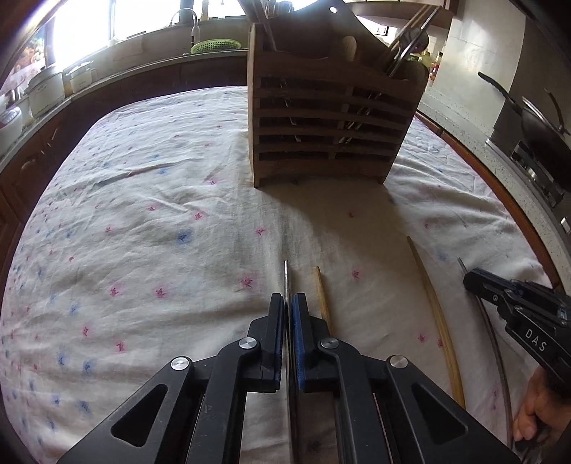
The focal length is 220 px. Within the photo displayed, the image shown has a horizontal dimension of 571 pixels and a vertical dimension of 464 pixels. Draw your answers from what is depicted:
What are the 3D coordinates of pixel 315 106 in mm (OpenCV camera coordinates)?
(24, -102, 158)

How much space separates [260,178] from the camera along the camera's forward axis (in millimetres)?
206

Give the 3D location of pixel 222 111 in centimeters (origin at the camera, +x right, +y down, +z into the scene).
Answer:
(-11.1, -21.2, 33.5)

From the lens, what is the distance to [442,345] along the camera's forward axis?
0.400 feet

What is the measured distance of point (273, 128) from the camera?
0.168 metres

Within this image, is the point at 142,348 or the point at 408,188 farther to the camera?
the point at 408,188

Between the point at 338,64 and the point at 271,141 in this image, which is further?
the point at 271,141

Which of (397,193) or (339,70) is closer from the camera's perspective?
(339,70)

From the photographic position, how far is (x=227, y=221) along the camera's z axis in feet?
0.582

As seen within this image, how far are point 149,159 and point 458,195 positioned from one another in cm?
42.9

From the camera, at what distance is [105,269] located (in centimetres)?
13.4

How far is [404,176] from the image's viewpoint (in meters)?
0.258

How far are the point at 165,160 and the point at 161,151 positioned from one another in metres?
0.027

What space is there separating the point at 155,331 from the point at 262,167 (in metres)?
0.160

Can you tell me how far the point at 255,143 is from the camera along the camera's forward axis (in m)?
0.177

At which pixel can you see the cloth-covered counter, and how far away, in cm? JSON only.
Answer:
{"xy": [142, 214], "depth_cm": 17.3}

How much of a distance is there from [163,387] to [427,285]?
0.193m

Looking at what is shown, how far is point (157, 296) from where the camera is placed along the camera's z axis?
5.12 inches

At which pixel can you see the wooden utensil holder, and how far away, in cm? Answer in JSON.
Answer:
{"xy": [328, 128], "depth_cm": 17.6}
